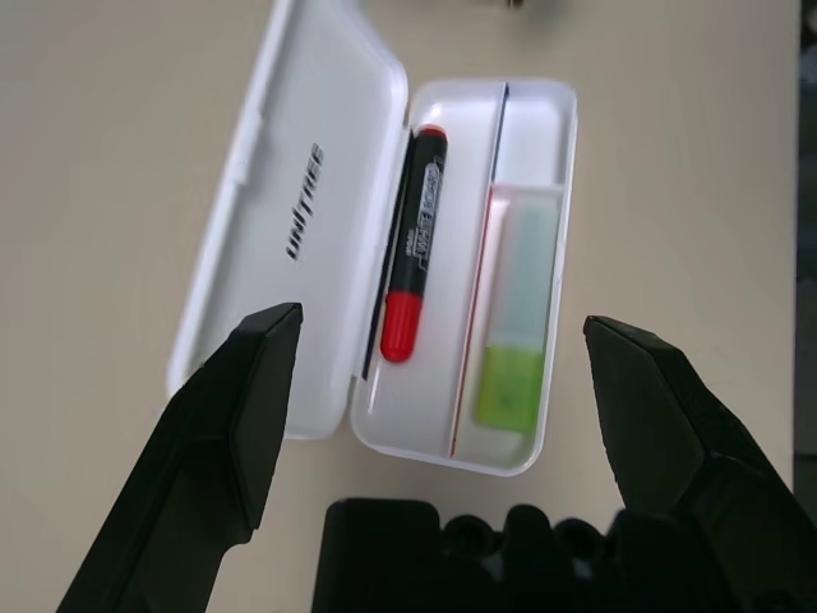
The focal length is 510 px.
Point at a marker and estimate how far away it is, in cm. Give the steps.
Pixel: (412, 252)
Endpoints: (393, 362), (434, 126)
Size in pixels = √((434 - 393)² + (362 - 126)²) = 240 px
Physical size ≈ 12.4 cm
Depth = focal length · physical size / size in pixels = 510 · 12.4 / 240 = 26.4 cm
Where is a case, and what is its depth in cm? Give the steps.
Pixel: (299, 229)
Endpoints: (219, 191), (560, 284)
Size in pixels = √((560 - 219)² + (284 - 191)²) = 353 px
Physical size ≈ 15.1 cm
Depth = focal length · physical size / size in pixels = 510 · 15.1 / 353 = 21.8 cm
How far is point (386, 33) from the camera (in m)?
0.310
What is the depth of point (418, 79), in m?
0.294
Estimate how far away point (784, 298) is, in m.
0.212
